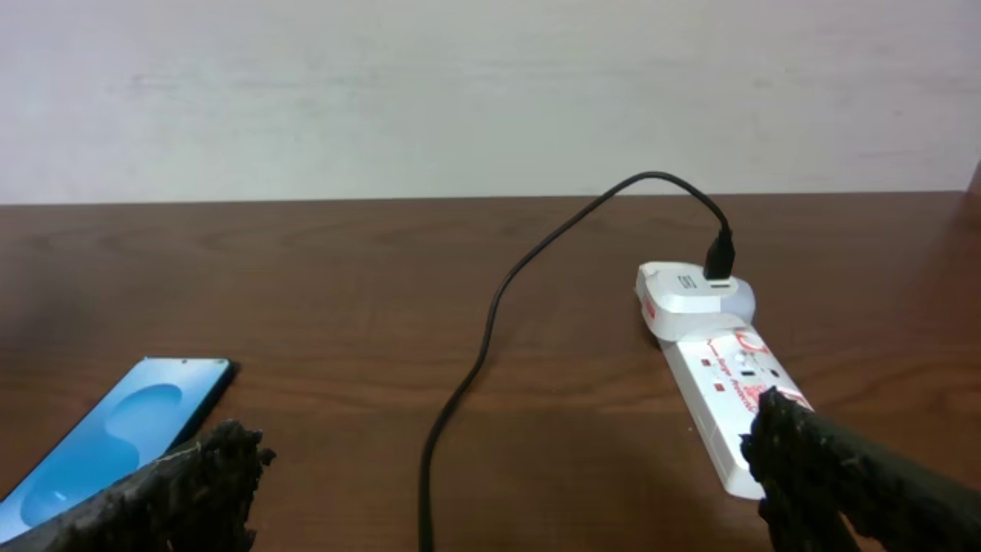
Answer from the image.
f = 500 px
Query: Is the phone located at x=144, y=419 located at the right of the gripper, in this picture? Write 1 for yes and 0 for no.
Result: 0
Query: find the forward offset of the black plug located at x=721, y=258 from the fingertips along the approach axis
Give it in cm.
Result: ~23 cm
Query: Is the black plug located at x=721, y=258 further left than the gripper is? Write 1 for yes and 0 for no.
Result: 0
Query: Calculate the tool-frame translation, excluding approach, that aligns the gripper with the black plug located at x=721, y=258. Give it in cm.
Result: 15 cm right / 6 cm down
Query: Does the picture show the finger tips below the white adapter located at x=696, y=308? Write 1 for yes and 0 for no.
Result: 1
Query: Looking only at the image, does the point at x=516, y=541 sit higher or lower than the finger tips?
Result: lower
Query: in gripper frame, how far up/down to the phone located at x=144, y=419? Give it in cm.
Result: 14 cm down
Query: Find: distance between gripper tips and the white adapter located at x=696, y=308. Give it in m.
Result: ~0.27 m
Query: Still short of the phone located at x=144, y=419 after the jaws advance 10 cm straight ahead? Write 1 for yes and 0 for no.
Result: 1
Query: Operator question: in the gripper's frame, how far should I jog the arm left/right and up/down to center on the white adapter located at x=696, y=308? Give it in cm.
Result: 14 cm right / 8 cm down
